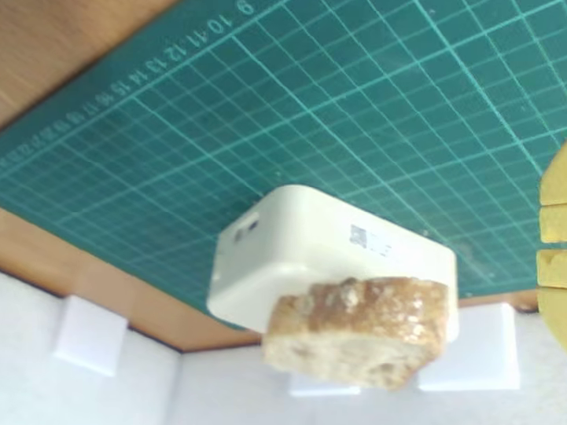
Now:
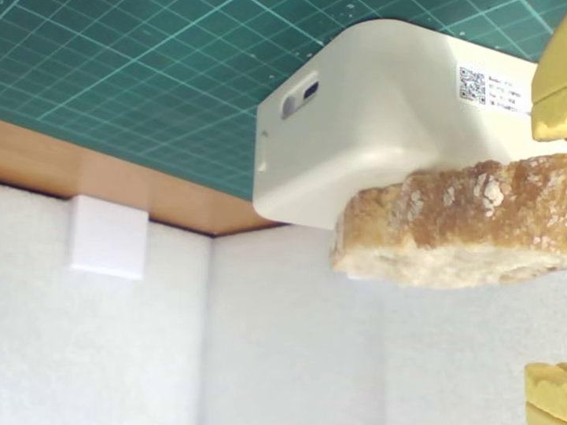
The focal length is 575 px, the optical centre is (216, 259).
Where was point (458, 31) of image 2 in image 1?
[350, 200]
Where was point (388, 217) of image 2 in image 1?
[294, 314]
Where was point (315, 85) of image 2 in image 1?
[256, 222]
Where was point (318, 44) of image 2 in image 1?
[259, 195]
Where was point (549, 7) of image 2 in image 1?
[404, 191]
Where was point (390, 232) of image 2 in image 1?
[295, 324]
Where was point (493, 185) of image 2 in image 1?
[352, 292]
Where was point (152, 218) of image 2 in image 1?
[130, 326]
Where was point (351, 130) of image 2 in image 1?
[272, 251]
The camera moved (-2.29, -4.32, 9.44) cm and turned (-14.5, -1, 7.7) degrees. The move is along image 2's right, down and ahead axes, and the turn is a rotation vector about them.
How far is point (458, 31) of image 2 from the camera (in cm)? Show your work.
Same point in image 1: (350, 200)
Lens distortion: small
With the camera's turn undone = (350, 200) rotated by (14.5, 1, -7.7) degrees = (350, 25)
Parallax in x = 350 − 458 = -108 px
Pixels from centre = 350 − 216 = 134 px
Depth = (focal length × move right − pixels from centre × move ahead) ÷ parallax = (575 × (-2.29) − 134 × 9.44) ÷ (-108) = (-1316.75 − 1264.96) ÷ (-108) = -2581.71 ÷ (-108) = 23.9 cm
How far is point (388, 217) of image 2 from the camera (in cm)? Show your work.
Same point in image 1: (294, 314)
Lens distortion: small
With the camera's turn undone = (294, 314) rotated by (14.5, 1, -7.7) degrees = (302, 156)
Parallax in x = 302 − 388 = -86 px
Pixels from centre = 302 − 216 = 86 px
Depth = (focal length × move right − pixels from centre × move ahead) ÷ parallax = (575 × (-2.29) − 86 × 9.44) ÷ (-86) = (-1316.75 − 811.84) ÷ (-86) = -2128.59 ÷ (-86) = 24.8 cm
